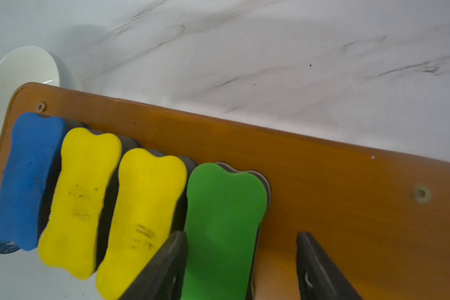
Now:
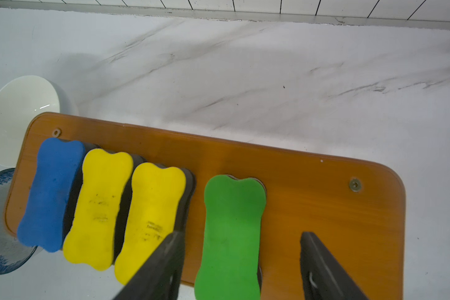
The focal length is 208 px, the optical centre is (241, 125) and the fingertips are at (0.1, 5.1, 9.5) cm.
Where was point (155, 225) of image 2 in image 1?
[147, 229]
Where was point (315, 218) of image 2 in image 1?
[357, 233]
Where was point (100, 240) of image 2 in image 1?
[79, 242]
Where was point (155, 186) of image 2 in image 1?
[148, 180]
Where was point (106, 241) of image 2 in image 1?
[86, 244]
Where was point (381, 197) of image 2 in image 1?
out of view
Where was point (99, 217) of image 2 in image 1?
[79, 214]
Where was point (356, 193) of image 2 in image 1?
[421, 205]
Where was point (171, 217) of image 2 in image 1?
[167, 221]
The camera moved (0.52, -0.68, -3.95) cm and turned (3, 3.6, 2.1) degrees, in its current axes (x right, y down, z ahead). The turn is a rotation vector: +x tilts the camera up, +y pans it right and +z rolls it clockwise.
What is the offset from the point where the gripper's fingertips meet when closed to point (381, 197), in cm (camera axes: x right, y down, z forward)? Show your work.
Match in image 1: out of view, so can't triangulate
Depth by eye ≈ 13.5 cm
Right of the camera ≈ 9.1 cm
Down from the camera ≈ 4.4 cm
From the fingertips = (right, down, depth) - fingertips = (9.1, 4.4, 13.5) - (0.1, 5.1, 9.5) = (9.0, -0.7, 4.0) cm
Would closing now pinch that exact spot? no
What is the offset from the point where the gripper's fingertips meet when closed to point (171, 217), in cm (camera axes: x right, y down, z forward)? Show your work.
Match in image 1: (167, 221)
Lens distortion: small, but non-square pixels can throw off triangulation
Depth by eye ≈ 12.5 cm
Right of the camera ≈ -4.2 cm
Down from the camera ≈ 5.1 cm
From the fingertips = (right, down, depth) - fingertips = (-4.2, 5.1, 12.5) - (0.1, 5.1, 9.5) = (-4.3, 0.0, 3.0) cm
Would closing now pinch that exact spot? no
